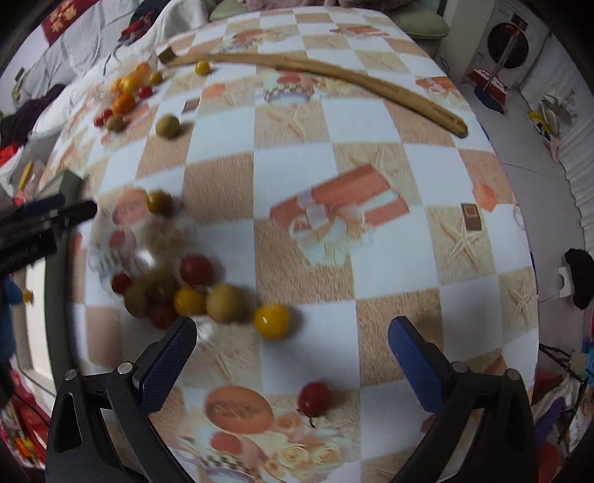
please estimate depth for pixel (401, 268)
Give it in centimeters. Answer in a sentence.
Along the camera's viewing axis, pixel (401, 268) is 14.8 cm out.
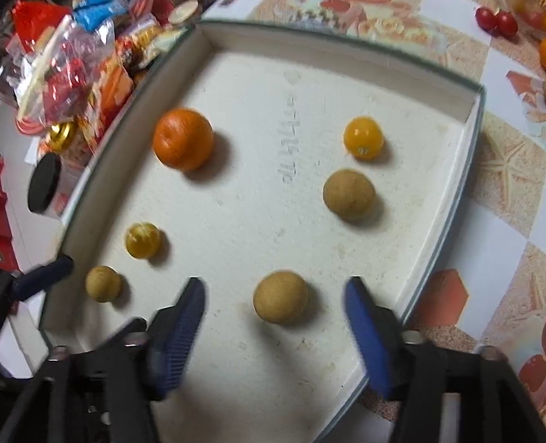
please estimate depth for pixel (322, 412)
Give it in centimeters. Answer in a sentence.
Along the camera's viewing axis, pixel (322, 412) is 12.7 cm out.
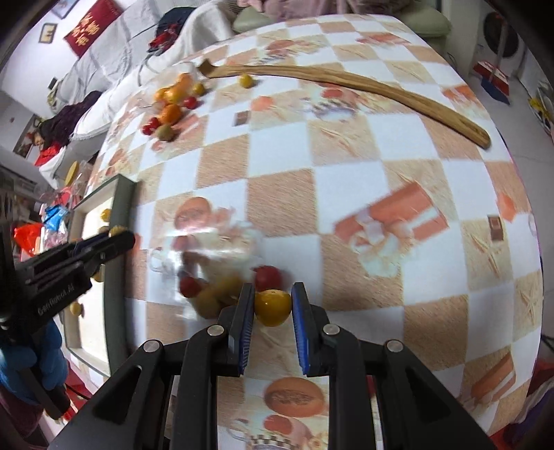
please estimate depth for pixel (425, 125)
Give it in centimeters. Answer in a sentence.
Along the camera's viewing axis, pixel (425, 125) is 16.1 cm out.
